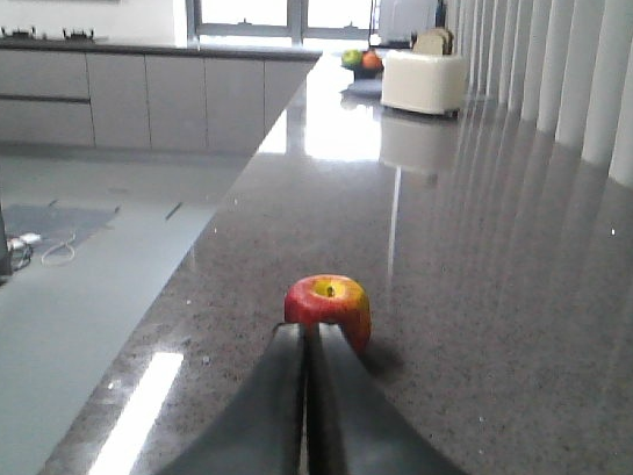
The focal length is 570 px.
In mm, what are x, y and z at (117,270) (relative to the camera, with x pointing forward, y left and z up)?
(2552, 882, -144)

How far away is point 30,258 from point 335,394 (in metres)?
2.857

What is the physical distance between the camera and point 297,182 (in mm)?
968

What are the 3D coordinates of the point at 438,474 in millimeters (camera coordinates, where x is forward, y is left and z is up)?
(72, -15, -29)

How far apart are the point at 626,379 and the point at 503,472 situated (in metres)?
0.167

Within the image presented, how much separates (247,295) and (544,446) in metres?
0.300

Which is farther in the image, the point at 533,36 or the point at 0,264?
the point at 0,264

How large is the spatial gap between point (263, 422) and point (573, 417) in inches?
16.09

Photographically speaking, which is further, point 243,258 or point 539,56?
point 539,56

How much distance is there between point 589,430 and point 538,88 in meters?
1.316

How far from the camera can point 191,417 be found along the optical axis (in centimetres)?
40.7

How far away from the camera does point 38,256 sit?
8.737 ft

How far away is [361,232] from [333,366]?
0.652m

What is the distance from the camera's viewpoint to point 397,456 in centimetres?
7.4

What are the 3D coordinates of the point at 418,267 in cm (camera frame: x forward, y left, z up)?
(65.8, -11.6, -3.4)

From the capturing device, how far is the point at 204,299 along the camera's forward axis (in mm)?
571

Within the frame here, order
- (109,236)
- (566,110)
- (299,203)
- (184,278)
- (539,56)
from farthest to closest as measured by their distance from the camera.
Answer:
1. (109,236)
2. (539,56)
3. (566,110)
4. (299,203)
5. (184,278)

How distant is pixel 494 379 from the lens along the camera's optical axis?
18.35 inches

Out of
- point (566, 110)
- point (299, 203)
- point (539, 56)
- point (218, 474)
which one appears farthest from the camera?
point (539, 56)

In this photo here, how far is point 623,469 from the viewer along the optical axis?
381 millimetres

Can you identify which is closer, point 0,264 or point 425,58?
point 425,58

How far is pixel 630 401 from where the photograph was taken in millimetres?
447

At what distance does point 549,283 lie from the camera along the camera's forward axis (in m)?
0.631
